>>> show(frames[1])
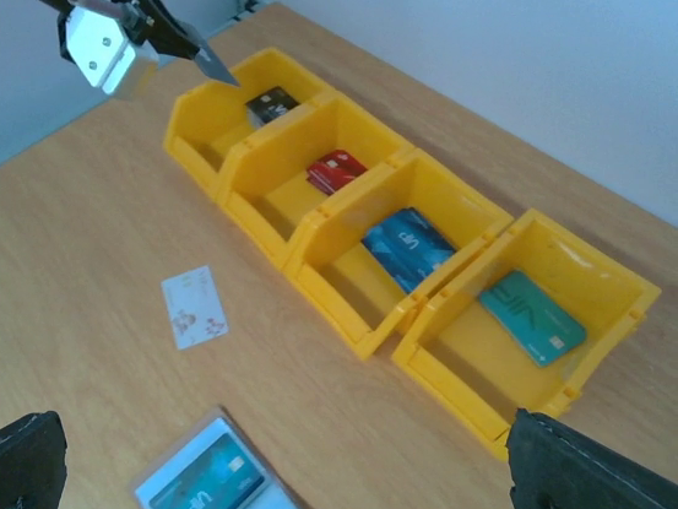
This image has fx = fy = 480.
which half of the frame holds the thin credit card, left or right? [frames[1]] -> Left
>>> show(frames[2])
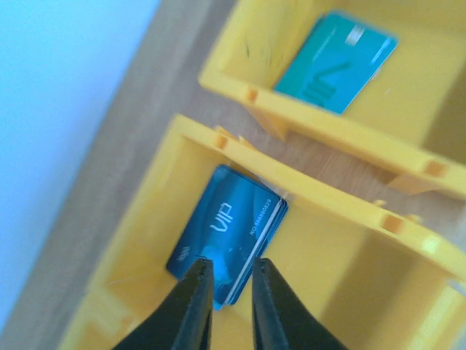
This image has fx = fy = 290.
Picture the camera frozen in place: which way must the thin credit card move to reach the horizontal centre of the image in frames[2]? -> Left
